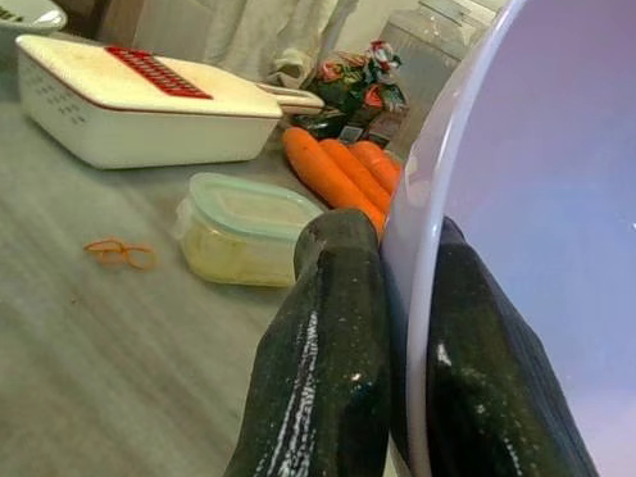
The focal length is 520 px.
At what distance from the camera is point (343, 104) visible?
0.596 metres

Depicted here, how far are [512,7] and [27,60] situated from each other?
378mm

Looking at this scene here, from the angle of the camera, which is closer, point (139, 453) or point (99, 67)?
point (139, 453)

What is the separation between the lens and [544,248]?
120 millimetres

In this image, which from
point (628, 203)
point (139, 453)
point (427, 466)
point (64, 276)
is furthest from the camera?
point (64, 276)

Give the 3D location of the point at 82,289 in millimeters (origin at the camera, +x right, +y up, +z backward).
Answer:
(-115, -25, -260)

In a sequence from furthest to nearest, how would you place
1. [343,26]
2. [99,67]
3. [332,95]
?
1. [343,26]
2. [332,95]
3. [99,67]

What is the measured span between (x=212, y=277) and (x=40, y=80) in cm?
18.5

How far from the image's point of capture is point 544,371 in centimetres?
5.9

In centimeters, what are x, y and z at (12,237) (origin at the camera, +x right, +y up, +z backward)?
(-15.4, 0.0, -27.1)

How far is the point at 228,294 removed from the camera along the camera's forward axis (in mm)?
306

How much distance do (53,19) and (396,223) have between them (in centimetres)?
46.3

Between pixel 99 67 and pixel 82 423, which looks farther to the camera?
pixel 99 67

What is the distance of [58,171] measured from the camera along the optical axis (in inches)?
13.58

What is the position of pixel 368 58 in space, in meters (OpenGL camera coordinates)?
(0.060, 0.214, -0.610)

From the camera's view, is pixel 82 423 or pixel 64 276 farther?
pixel 64 276

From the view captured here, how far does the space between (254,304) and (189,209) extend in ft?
0.218

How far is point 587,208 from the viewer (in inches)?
4.85

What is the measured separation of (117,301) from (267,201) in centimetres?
10.7

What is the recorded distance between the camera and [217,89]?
1.462ft

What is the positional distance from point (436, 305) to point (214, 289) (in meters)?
0.255

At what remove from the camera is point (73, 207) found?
12.47 inches

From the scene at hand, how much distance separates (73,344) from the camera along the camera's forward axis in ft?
0.753
